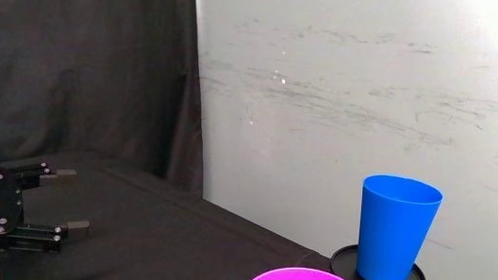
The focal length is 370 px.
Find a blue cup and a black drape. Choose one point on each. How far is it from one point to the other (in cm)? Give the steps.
Blue cup: pixel (399, 207), depth ≈ 27.5 cm
Black drape: pixel (84, 51), depth ≈ 73.9 cm
Gap in the image plane ≈ 55.8 cm
Depth gap = 73.9 − 27.5 = 46.4 cm
Straight-line distance = √(gap in the image plane² + depth gap²) = √(55.8² + 46.4²) = 72.6 cm
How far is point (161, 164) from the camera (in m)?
0.989
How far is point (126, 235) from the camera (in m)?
0.522
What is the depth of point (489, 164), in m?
0.598
